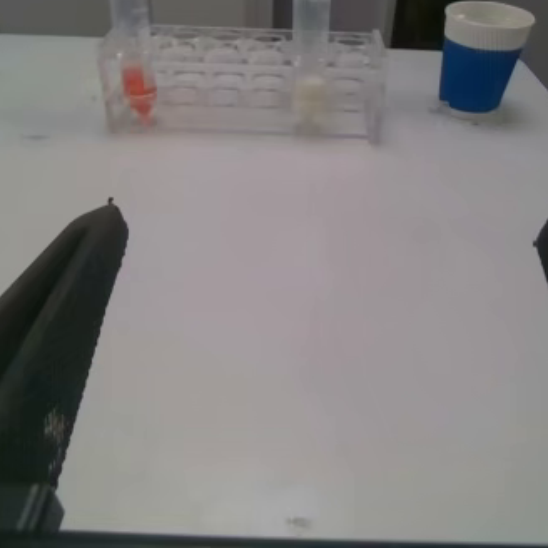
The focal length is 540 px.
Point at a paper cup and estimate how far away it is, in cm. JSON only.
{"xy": [488, 27], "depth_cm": 45.5}
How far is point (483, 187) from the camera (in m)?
0.423
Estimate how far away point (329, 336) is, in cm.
30.0
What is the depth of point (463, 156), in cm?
46.0
